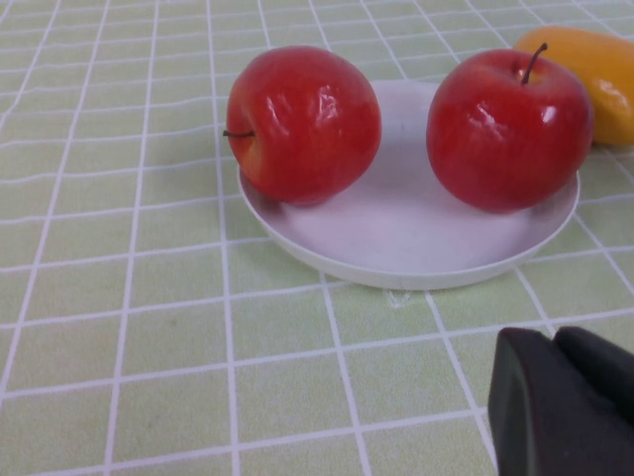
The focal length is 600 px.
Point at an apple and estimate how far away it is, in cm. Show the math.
Position in the image: (302, 131)
Endpoints: (268, 51), (337, 192)
Size in the image = √((337 − 268)² + (192 − 51)²) = 157 px
True size ≈ 7.8 cm
Distance = focal length × true size / size in the image = 600 × 7.8 / 157 = 29.8 cm
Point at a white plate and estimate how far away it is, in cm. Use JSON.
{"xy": [394, 232], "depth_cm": 31.8}
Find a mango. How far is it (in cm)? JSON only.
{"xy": [597, 57], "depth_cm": 36.4}
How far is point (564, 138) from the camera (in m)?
0.28
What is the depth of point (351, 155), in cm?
29.7
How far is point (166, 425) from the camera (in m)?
0.24
